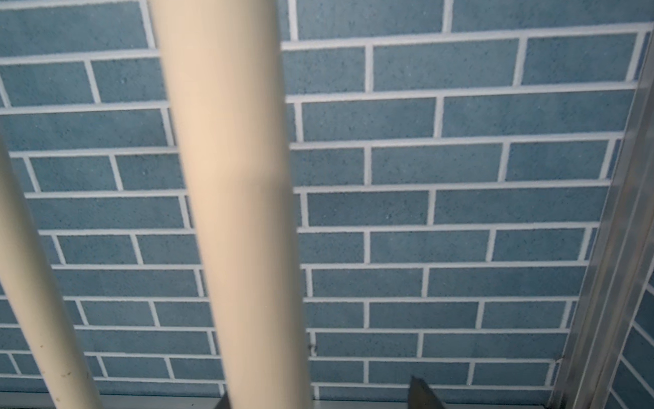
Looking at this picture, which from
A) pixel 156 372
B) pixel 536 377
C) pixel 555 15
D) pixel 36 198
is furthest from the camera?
pixel 156 372

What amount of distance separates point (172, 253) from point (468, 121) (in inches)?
13.14

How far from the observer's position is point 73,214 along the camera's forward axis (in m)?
0.372

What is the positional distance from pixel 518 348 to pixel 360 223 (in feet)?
0.777

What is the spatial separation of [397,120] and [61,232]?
38.9 centimetres

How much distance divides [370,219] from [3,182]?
0.269 m

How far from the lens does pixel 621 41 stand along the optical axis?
276mm

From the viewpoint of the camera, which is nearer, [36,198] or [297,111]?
[297,111]

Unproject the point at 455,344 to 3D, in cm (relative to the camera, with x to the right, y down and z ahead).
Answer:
(14.7, 15.0, 39.7)

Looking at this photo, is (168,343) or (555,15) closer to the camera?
(555,15)

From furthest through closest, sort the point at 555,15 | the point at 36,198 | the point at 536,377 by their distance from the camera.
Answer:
1. the point at 536,377
2. the point at 36,198
3. the point at 555,15

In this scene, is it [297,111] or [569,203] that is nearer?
[297,111]

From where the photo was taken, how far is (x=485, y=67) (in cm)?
28.6

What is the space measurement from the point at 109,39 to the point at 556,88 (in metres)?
0.397

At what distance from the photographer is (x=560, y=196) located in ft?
1.078

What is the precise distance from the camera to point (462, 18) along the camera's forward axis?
270 mm

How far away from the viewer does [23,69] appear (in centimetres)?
31.3

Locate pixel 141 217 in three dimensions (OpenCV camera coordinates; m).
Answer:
(-0.205, 0.013, 0.369)

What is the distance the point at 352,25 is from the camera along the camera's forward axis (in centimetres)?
27.7

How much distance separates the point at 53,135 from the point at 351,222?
315 millimetres

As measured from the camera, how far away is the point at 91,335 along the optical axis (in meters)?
0.437

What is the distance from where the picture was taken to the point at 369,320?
38.3 centimetres

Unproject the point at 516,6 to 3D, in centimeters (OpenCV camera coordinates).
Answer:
(14.7, -14.4, 26.7)
